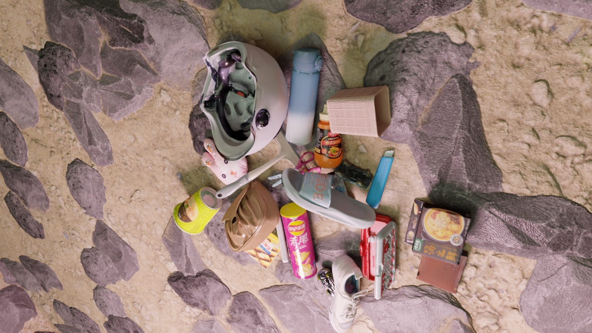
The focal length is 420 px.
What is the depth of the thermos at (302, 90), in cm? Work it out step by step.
Edge pixels: (309, 47), (299, 145)
True span across the view ~ 22.1 cm
Span in pixels = sqrt((309 - 299)**2 + (145 - 47)**2) = 99 px
Distance = focal length * true span / span in pixels = 420 * 22.1 / 99 = 93.8 cm
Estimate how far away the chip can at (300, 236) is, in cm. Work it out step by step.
Edge pixels: (291, 202), (305, 279)
True span across the view ~ 21.3 cm
Span in pixels = sqrt((305 - 291)**2 + (279 - 202)**2) = 78 px
Distance = focal length * true span / span in pixels = 420 * 21.3 / 78 = 114.7 cm
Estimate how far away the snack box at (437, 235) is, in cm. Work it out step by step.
Edge pixels: (408, 223), (465, 239)
True span across the view ~ 13.4 cm
Span in pixels = sqrt((465 - 408)**2 + (239 - 223)**2) = 59 px
Distance = focal length * true span / span in pixels = 420 * 13.4 / 59 = 95.4 cm
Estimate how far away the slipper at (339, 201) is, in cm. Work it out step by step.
Edge pixels: (277, 178), (372, 224)
True span across the view ~ 24.6 cm
Span in pixels = sqrt((372 - 277)**2 + (224 - 178)**2) = 106 px
Distance = focal length * true span / span in pixels = 420 * 24.6 / 106 = 97.5 cm
